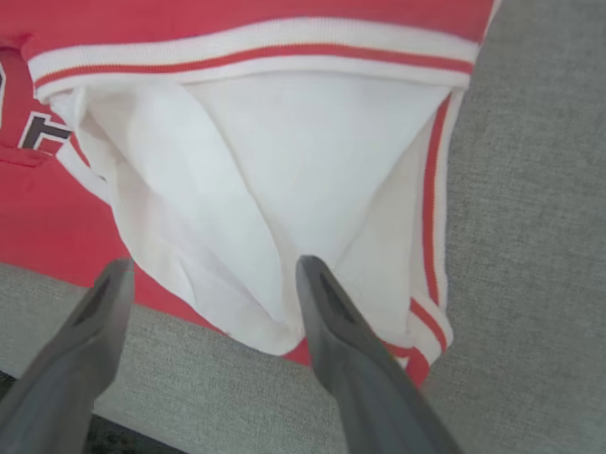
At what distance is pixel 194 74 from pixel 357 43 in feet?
0.186

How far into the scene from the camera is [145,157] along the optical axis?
15.3 cm

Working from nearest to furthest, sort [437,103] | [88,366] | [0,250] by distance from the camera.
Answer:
[88,366]
[437,103]
[0,250]

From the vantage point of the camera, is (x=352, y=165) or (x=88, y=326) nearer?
(x=88, y=326)

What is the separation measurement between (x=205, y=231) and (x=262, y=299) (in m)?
0.033

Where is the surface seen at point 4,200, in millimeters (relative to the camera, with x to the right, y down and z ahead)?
(-136, -13, 170)

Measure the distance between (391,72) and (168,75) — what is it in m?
0.077

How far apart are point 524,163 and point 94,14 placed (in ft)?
0.560

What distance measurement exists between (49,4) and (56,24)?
2.0 cm

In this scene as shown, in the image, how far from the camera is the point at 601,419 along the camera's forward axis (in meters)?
0.154

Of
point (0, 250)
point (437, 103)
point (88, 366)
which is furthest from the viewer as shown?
point (0, 250)

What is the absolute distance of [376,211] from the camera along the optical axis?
15.1 centimetres

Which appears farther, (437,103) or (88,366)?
(437,103)

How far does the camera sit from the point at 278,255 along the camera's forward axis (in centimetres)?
14.5

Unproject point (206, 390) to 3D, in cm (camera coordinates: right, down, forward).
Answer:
(-4.2, 7.3, 17.4)

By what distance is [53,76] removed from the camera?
5.73 inches

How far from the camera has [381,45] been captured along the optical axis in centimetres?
14.2

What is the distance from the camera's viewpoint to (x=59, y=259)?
172 millimetres

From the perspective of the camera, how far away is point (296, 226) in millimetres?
147

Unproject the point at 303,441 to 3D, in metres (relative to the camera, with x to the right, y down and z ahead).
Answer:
(0.000, 0.090, 0.168)

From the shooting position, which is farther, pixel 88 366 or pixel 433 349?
pixel 433 349

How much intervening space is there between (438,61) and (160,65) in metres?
0.094

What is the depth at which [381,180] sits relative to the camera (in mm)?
147
